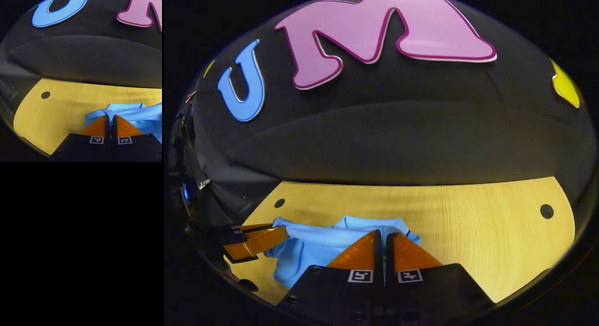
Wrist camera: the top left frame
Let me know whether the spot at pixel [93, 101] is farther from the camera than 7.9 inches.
Yes
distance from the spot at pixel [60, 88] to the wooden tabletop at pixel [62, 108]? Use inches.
5.4
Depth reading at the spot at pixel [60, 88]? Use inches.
16.3
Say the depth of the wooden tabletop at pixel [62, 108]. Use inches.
12.1
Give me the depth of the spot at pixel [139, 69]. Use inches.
9.2
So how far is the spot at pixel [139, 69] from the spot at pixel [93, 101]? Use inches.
9.2
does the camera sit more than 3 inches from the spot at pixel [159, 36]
Yes
